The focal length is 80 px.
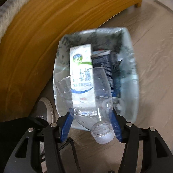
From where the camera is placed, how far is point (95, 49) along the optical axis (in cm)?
28.2

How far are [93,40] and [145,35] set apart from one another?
13.78 inches

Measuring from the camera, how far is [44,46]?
0.22m

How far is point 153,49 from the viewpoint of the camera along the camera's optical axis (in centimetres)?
28.6

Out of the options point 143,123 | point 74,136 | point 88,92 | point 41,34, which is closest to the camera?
point 88,92

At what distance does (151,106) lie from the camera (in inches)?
11.24

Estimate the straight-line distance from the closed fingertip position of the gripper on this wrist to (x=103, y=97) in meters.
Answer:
0.03

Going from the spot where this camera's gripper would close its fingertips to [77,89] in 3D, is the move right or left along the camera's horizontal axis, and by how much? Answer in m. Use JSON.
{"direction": "left", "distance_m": 0.024}

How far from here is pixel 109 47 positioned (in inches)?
9.84

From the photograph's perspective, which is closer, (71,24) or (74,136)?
(71,24)

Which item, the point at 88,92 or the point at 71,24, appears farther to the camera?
the point at 71,24

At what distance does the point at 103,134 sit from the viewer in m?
0.10

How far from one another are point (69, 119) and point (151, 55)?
1.466ft

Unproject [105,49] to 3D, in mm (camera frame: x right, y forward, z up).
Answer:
(69, 277, 136)

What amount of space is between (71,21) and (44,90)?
40.9 centimetres

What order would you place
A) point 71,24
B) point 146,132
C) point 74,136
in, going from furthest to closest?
point 74,136, point 71,24, point 146,132

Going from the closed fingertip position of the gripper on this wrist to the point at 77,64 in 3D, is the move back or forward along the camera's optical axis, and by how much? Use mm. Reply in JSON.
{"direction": "forward", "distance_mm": 113}

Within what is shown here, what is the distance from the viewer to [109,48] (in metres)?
0.26

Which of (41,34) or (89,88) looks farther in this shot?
(41,34)

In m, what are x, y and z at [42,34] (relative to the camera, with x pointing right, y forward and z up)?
(-0.133, 0.177, 0.153)

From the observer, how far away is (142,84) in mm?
306

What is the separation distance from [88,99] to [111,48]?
214 mm

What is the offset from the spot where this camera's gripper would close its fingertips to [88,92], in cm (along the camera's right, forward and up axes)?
(-0.6, 1.1, 3.0)

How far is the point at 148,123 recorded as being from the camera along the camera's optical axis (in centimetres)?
28.2

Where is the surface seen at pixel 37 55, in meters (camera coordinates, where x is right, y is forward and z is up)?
(-0.168, 0.226, 0.104)

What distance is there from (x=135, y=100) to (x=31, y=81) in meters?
0.37

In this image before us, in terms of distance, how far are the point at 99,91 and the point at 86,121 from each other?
0.06 metres
